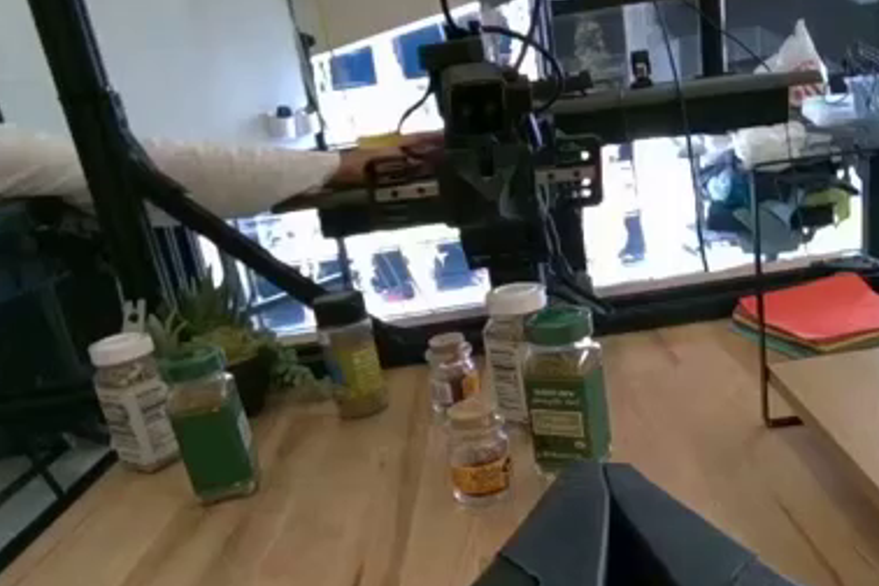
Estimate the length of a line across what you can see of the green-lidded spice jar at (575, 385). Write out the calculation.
Real size ≈ 5.1 cm
Endpoints: (527, 391), (603, 382)
Size in the image = √((603 - 527)² + (391 - 382)²) = 77 px
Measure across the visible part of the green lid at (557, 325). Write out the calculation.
Real size ≈ 4.3 cm
Endpoints: (526, 325), (591, 325)
Size in the image = 591 - 526 = 65 px
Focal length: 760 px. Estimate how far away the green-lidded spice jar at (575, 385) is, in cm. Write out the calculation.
Depth = focal length × real size / size in the image = 760 × 5.1 / 77 = 50.3 cm
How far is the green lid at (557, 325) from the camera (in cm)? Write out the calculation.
Depth = focal length × real size / size in the image = 760 × 4.3 / 65 = 50.3 cm
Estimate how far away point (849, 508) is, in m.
0.425
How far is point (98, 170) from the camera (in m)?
0.676
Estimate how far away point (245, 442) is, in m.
0.546
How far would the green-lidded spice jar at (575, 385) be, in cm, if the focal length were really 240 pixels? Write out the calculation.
Depth = focal length × real size / size in the image = 240 × 5.1 / 77 = 15.9 cm
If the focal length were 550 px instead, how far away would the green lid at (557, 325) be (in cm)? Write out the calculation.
Depth = focal length × real size / size in the image = 550 × 4.3 / 65 = 36.4 cm
